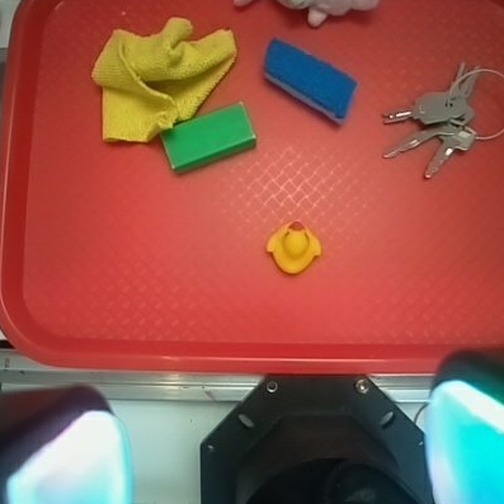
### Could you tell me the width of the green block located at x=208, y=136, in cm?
3.2 centimetres

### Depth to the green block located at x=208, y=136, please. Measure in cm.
27.9 centimetres

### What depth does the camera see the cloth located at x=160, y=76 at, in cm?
26.3 centimetres

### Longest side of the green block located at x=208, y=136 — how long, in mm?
59 millimetres

